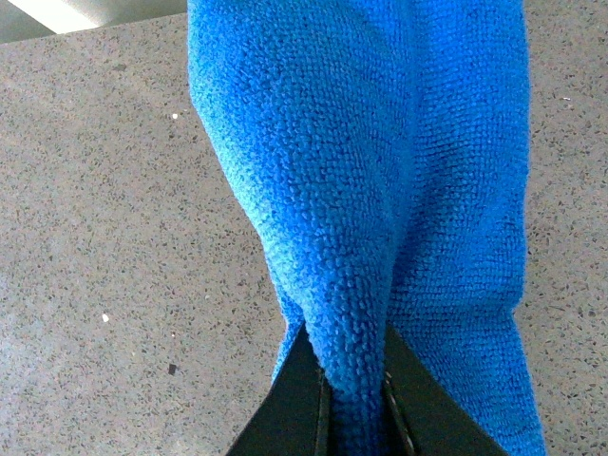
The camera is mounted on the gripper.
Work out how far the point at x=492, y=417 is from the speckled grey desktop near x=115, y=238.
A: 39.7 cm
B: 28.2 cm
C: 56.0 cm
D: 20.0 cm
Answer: B
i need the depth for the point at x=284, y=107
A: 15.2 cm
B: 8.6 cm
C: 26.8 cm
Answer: B
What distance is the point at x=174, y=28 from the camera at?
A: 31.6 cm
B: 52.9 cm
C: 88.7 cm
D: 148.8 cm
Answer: A
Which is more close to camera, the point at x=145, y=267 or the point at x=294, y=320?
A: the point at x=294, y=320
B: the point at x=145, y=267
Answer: A
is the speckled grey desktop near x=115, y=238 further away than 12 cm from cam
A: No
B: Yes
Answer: B
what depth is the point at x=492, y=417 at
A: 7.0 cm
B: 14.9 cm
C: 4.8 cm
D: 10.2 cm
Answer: D
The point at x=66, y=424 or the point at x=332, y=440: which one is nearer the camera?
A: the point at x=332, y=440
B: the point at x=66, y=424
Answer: A
